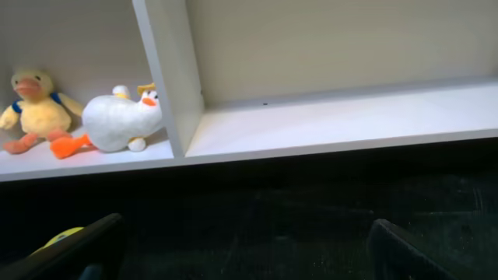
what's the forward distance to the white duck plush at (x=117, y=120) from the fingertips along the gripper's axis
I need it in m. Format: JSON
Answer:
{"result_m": 0.222}
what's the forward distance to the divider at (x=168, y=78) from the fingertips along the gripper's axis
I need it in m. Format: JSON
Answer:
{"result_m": 0.212}
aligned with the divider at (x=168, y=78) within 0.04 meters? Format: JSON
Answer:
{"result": false}
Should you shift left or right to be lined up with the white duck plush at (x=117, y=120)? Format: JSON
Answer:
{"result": "left"}
